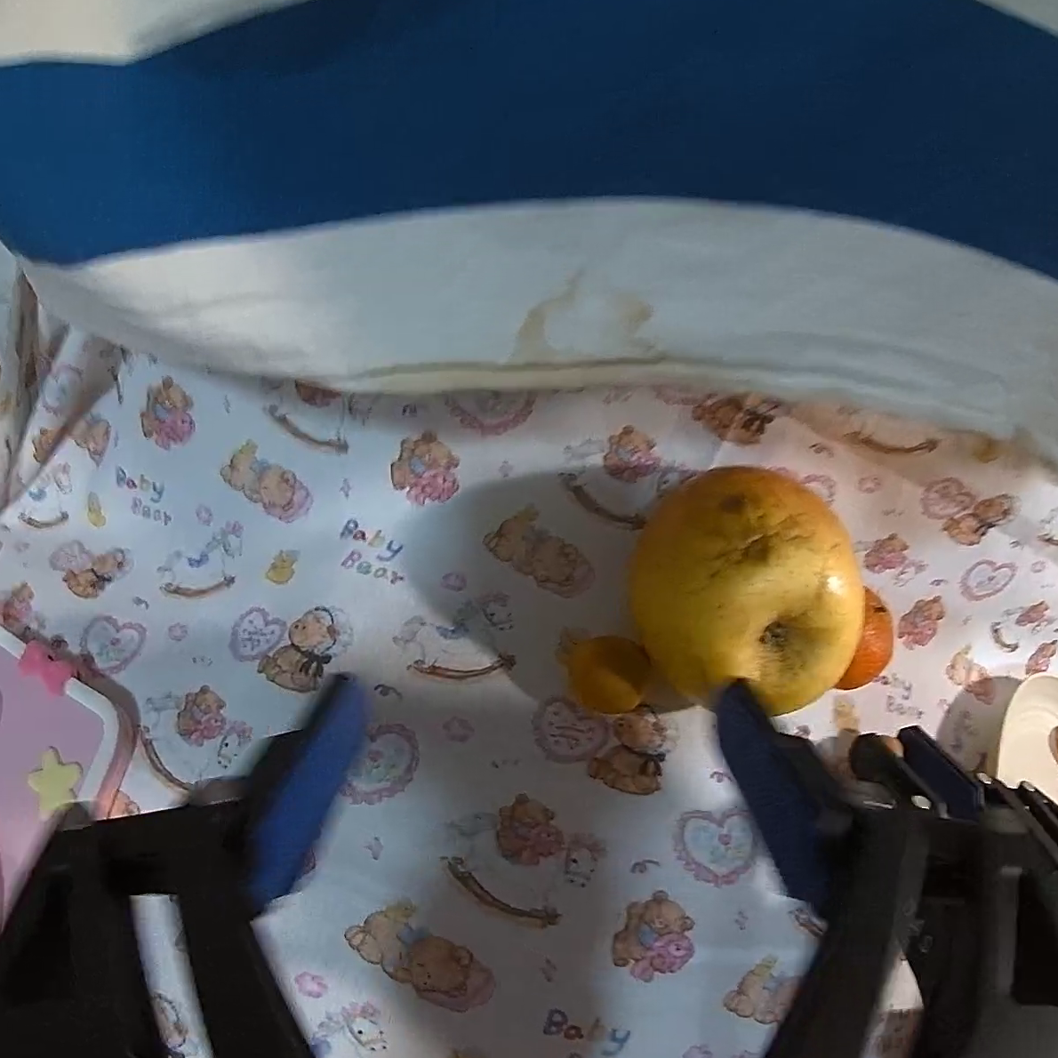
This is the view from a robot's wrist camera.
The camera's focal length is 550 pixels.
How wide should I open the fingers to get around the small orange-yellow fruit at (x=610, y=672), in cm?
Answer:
Around 3.1 cm.
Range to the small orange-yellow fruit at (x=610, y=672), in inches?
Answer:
Around 7.3 in.
